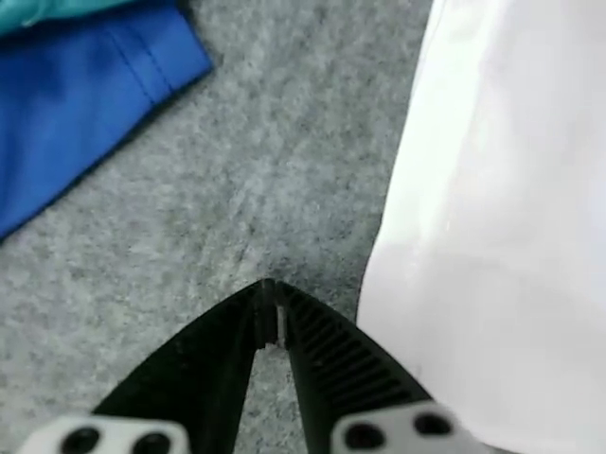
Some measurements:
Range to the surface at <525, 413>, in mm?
128 mm.
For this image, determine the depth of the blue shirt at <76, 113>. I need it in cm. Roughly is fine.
11 cm.
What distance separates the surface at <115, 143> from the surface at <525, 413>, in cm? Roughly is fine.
14 cm.
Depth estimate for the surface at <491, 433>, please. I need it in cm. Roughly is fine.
13 cm.
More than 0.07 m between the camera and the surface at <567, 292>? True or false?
True.
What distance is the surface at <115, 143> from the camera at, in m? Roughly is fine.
0.12 m.
